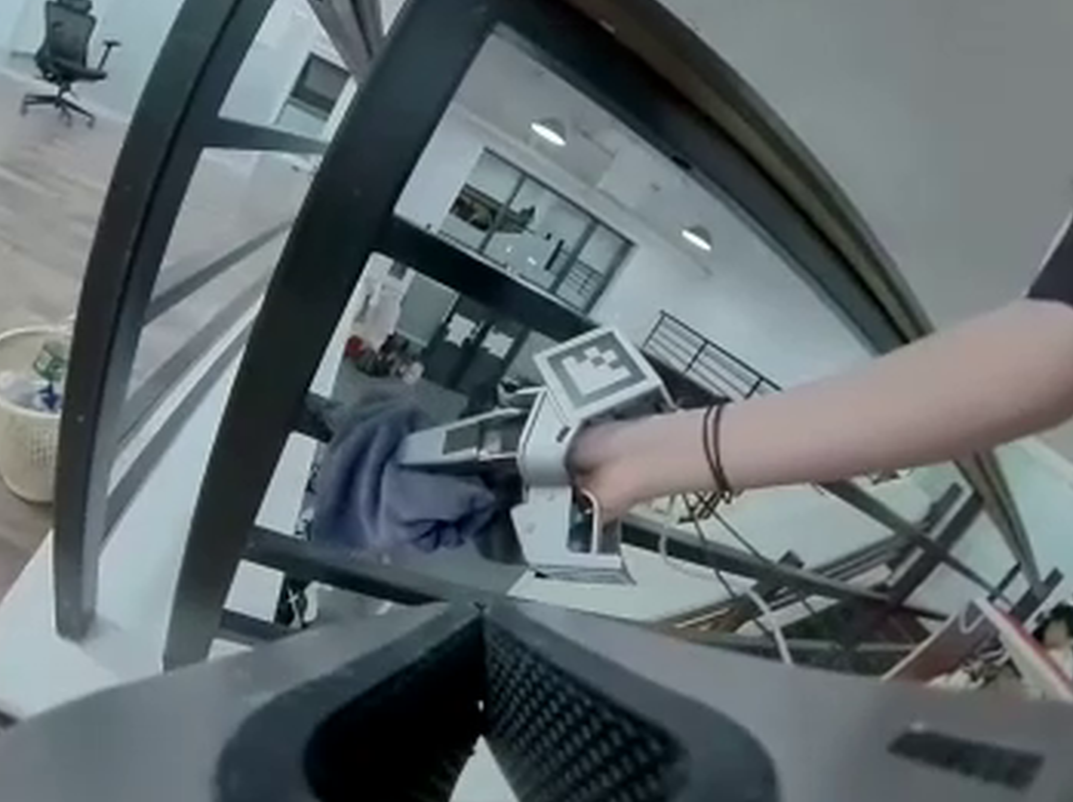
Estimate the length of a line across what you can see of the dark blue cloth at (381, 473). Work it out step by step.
Real span: about 13.7 cm
Endpoints: (321, 466), (492, 487)
Span in pixels = sqrt((492 - 321)^2 + (487 - 466)^2) = 172 px
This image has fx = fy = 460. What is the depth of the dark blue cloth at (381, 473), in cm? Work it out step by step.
Distance from the camera = focal length * real span / span in pixels = 460 * 13.7 / 172 = 36.6 cm
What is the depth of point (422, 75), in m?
0.29
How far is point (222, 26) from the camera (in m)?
0.26
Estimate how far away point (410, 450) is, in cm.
36.5
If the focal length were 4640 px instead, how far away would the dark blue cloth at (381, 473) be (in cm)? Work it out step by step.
Distance from the camera = focal length * real span / span in pixels = 4640 * 13.7 / 172 = 369.6 cm
